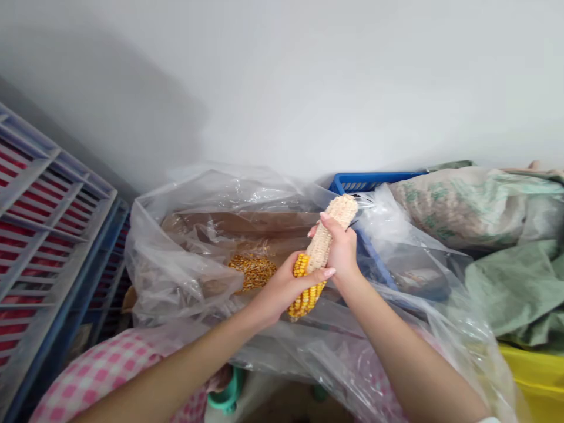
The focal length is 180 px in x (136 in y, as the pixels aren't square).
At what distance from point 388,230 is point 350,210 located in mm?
220

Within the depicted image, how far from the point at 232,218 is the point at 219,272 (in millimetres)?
342

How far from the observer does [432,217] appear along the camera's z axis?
1.336ft

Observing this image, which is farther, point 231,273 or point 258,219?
point 258,219

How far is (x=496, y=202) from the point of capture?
313 mm

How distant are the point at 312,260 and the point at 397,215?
0.311 metres

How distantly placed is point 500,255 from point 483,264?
47 mm

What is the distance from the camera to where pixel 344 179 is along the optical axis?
1.809 ft

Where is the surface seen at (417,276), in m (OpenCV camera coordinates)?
(0.363, 0.233, 0.452)

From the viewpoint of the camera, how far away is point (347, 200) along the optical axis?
24.8 cm

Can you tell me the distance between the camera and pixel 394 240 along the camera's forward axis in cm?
37.3

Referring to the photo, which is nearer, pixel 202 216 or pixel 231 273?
pixel 231 273

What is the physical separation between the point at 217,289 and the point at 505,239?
563mm

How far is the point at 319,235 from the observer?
254 mm

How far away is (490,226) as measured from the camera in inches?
12.39

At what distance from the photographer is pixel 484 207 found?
1.045 ft

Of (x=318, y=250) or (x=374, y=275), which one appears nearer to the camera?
(x=318, y=250)

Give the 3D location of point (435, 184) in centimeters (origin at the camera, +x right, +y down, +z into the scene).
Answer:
(38.9, -9.3, 42.1)

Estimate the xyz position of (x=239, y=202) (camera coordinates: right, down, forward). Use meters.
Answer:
(-0.100, -0.028, 0.463)

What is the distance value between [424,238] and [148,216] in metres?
0.479

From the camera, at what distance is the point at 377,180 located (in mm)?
567

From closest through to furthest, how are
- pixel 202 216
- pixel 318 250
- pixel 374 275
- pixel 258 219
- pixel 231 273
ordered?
pixel 318 250, pixel 231 273, pixel 374 275, pixel 202 216, pixel 258 219

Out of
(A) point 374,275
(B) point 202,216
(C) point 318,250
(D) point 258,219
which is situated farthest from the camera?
(D) point 258,219
